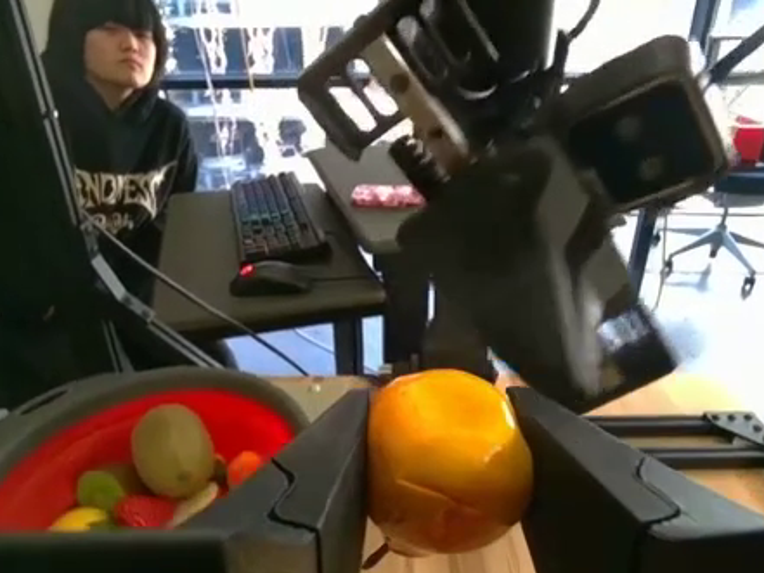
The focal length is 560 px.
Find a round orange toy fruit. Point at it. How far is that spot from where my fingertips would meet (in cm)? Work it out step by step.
Where the fingertips would meet: pixel (445, 408), depth: about 10.9 cm
Round orange toy fruit: pixel (449, 459), depth: about 8.2 cm
Forward = object depth - fingertip depth = 8.2 - 10.9 = -2.7 cm
Right of the fingertips: about -0.2 cm
Down from the fingertips: about 0.3 cm
Total distance = sqrt(forward^2 + right^2 + down^2) = sqrt((-2.7)^2 + (-0.2)^2 + 0.3^2) = 2.7 cm
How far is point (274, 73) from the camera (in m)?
2.948
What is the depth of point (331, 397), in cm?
51.5
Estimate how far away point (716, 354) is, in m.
2.401
